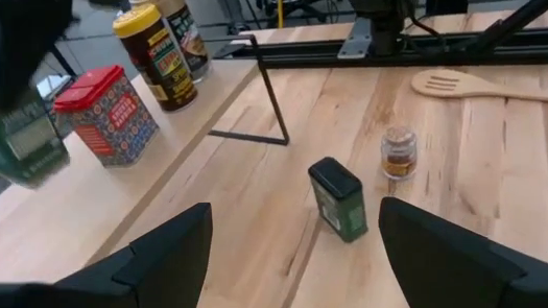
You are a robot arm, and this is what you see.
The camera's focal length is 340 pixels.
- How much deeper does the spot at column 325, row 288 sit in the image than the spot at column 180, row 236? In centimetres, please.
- 26.9 cm
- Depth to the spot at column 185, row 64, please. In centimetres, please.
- 41.3 cm
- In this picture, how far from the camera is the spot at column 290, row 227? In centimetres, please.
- 41.6 cm
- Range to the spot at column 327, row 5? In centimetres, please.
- 267.2 cm
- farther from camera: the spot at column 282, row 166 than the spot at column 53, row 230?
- Yes
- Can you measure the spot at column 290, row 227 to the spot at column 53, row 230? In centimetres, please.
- 25.1 cm
